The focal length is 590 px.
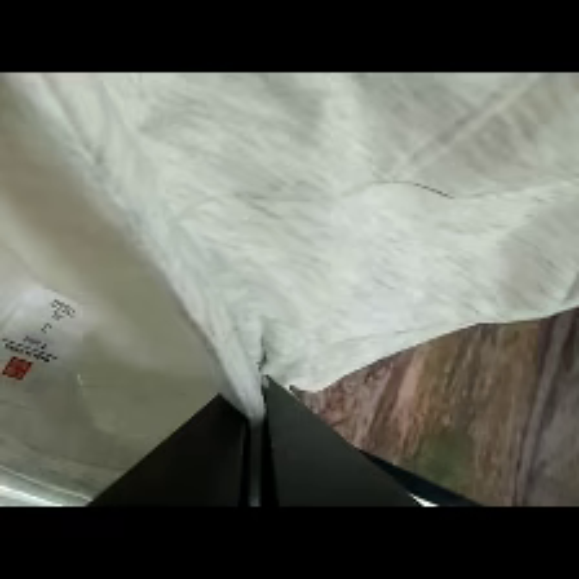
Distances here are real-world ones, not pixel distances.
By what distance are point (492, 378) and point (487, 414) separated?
19 mm

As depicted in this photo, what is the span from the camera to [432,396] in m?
0.247

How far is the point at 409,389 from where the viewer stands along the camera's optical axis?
243 mm

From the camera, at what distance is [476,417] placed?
0.257m

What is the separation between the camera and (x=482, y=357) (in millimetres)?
242

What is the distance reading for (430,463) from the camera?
26.5 centimetres

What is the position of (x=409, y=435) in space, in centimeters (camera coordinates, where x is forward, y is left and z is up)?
(25.4, -6.8, -4.9)

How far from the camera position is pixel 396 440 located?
0.254 m

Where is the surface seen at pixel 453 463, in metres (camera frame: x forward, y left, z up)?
(0.268, -0.091, -0.065)

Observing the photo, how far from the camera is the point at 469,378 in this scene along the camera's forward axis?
246mm

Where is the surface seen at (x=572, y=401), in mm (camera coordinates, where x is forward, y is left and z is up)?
(264, -143, -36)

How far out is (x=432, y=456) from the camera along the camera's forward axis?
263 mm

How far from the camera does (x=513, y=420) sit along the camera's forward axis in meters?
0.262
